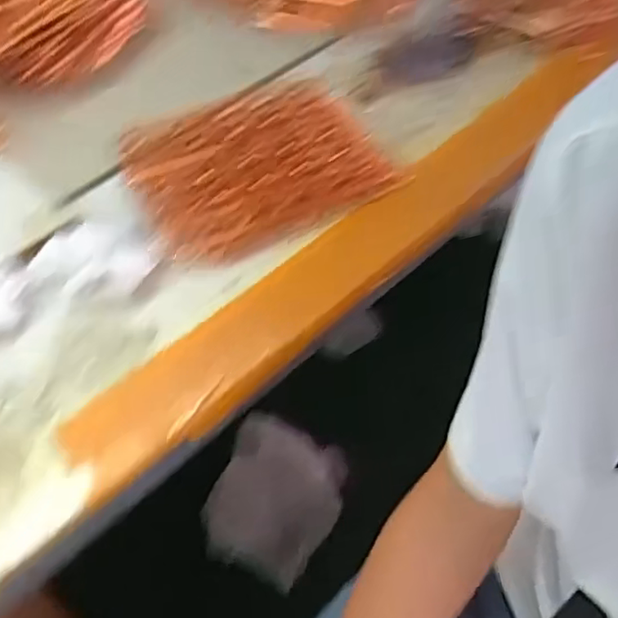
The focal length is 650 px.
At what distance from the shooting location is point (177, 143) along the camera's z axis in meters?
0.663

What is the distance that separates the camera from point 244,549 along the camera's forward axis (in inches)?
41.06

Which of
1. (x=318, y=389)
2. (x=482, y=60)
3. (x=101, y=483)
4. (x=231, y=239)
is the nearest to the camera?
(x=101, y=483)

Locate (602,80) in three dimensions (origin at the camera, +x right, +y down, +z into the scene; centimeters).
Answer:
(13.0, -10.2, 29.0)

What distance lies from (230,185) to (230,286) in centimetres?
9.9

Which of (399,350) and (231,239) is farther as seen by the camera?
(399,350)

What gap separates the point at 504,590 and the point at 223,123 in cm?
51.2

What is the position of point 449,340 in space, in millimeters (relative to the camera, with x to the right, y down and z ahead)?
(228, 51, 1062)

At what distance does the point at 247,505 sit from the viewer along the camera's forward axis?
1.049 metres

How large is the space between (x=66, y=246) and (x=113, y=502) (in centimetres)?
23.9

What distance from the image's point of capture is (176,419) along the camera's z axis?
53.2cm

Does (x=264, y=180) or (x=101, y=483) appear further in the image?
(x=264, y=180)

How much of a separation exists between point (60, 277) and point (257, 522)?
23.66 inches

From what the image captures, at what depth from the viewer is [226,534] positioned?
1.034 m

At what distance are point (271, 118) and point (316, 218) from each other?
0.406 ft

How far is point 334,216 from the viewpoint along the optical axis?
0.640 metres

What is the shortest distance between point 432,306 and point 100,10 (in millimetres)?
621

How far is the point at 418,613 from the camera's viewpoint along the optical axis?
458 millimetres

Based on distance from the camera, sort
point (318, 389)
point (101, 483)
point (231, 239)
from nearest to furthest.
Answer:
point (101, 483)
point (231, 239)
point (318, 389)

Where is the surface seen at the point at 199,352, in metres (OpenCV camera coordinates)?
(-0.092, 0.036, 0.544)

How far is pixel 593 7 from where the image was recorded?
0.742 metres

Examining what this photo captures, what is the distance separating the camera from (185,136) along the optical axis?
2.201 feet

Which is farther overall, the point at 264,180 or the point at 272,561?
the point at 272,561
